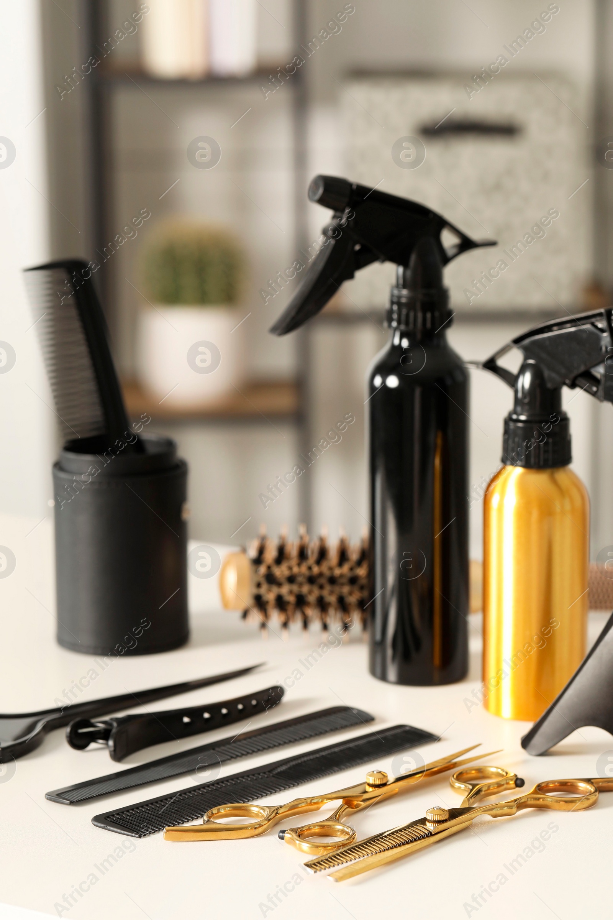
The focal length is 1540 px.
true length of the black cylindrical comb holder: 4 inches
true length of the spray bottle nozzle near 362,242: 3 inches
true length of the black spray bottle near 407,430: 9 inches
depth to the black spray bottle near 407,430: 27 inches
